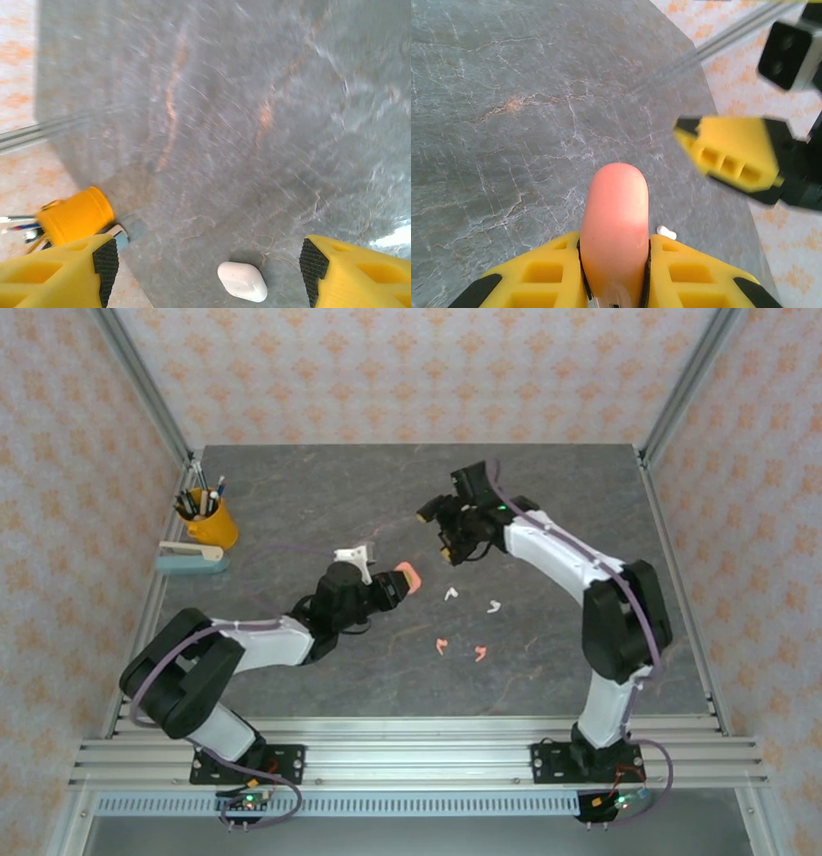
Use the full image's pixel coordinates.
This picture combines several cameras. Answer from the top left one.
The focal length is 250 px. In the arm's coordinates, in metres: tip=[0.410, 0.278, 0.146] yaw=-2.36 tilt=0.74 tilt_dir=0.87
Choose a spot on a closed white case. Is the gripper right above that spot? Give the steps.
Closed white case: at (242, 281)
Spot straight below the gripper: (329, 136)
Gap right in the picture ≈ -0.044 m
Gap up in the picture ≈ -0.183 m
Picture right, in the arm's axes = (cos(yaw), sin(yaw)) = (cos(-2.36), sin(-2.36)) = (-0.710, -0.704)
Picture up, in the arm's axes = (-sin(yaw), cos(yaw)) = (0.704, -0.710)
Move = gap right × picture right + gap up × picture up = -0.044 × (-0.710, -0.704) + (-0.183) × (0.704, -0.710) = (-0.098, 0.161) m
Goal = tip + move = (0.410, 0.278) + (-0.098, 0.161) = (0.312, 0.439) m
Distance to move = √((-0.098)² + 0.161²) = 0.188 m
Lined up (within 0.02 m)? 0.188 ≥ 0.02, so no
